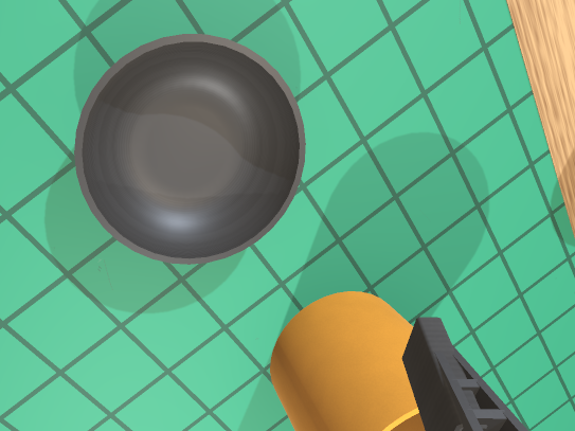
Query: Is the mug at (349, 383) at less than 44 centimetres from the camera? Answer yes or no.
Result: yes
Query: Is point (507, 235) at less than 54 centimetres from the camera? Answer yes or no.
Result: yes
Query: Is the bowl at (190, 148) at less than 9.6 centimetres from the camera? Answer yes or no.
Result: no
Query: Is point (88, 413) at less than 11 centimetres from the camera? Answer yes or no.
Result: no
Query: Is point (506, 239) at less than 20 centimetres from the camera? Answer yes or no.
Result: no
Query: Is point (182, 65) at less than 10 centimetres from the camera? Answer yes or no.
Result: no
